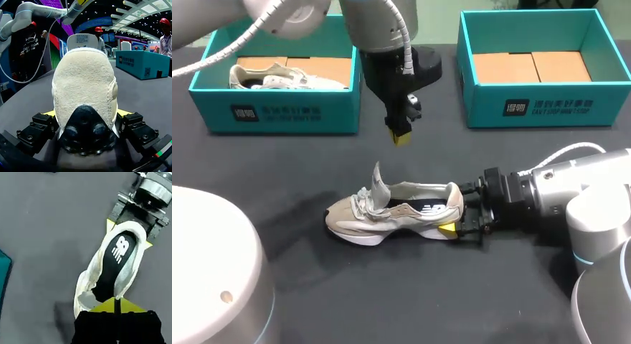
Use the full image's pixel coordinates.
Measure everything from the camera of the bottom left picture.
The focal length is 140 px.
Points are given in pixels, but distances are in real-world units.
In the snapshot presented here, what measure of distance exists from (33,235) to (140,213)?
30.8cm

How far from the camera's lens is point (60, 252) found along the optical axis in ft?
1.205

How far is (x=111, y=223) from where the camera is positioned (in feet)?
0.988

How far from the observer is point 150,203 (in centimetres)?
23.4

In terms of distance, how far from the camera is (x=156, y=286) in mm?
347

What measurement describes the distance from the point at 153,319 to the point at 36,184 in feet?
1.439

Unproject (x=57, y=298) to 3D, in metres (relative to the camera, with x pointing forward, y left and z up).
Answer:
(0.374, 0.085, -0.112)

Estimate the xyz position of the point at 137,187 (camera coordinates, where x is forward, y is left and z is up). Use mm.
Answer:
(339, -136, 203)

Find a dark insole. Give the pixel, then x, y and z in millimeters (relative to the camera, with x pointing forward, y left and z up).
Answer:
[119,248], at (312, -76, 21)

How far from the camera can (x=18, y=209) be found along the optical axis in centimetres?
37.4

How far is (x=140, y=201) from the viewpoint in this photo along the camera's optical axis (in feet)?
0.860

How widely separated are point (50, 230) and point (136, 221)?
0.768ft

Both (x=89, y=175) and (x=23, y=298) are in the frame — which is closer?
(x=89, y=175)

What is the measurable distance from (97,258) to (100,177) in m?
0.240

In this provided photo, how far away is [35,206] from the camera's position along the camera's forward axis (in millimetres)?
368

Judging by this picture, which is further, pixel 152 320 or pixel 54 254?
pixel 54 254

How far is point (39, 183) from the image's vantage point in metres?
0.365

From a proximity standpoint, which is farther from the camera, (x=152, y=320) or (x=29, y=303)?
(x=29, y=303)
